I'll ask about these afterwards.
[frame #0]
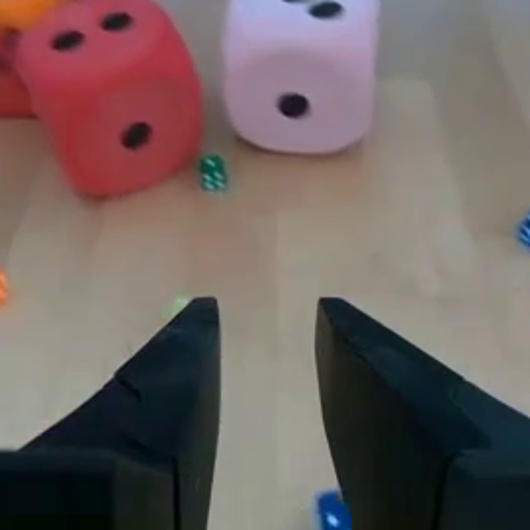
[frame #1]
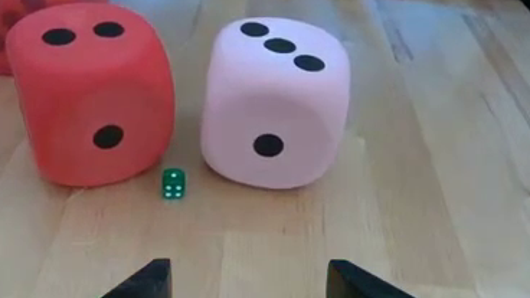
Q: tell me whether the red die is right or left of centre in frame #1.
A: left
